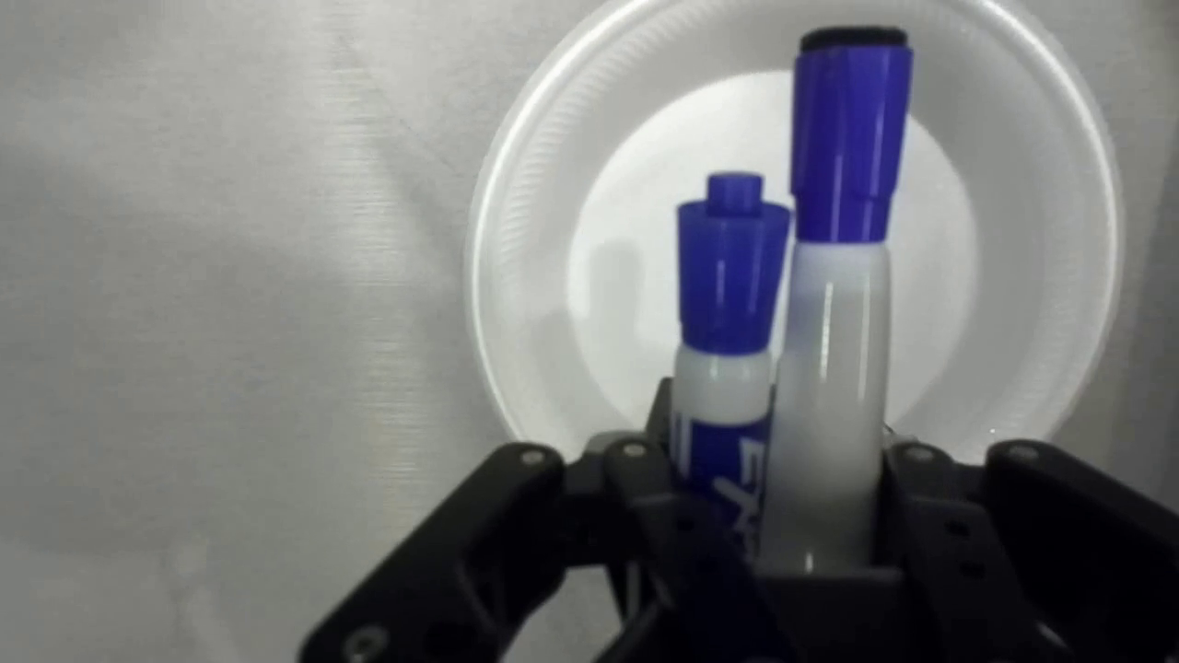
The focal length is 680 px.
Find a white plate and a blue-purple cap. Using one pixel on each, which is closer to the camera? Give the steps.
White plate: at (652, 107), depth: about 24.3 cm
Blue-purple cap: at (734, 228), depth: about 11.2 cm
Depths: 11.2 < 24.3
Closer to the camera: blue-purple cap
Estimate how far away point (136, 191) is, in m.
0.267
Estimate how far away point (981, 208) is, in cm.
24.5
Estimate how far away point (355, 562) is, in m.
0.310
